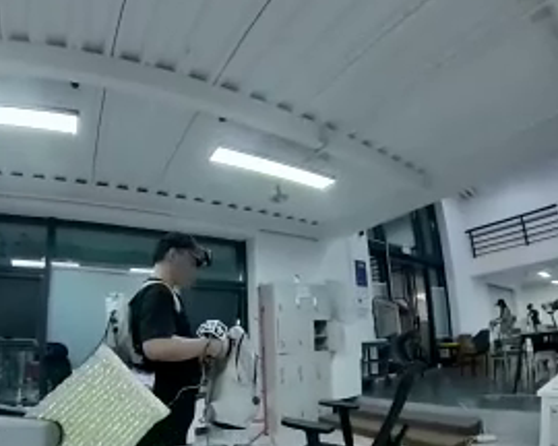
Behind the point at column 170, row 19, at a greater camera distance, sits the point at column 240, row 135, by 1.28 m.
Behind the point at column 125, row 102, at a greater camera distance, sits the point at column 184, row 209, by 1.85 m.
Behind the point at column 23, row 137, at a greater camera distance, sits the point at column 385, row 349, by 2.90 m.
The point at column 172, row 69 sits 2.30 m from the camera.
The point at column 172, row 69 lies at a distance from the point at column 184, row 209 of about 2.38 m.
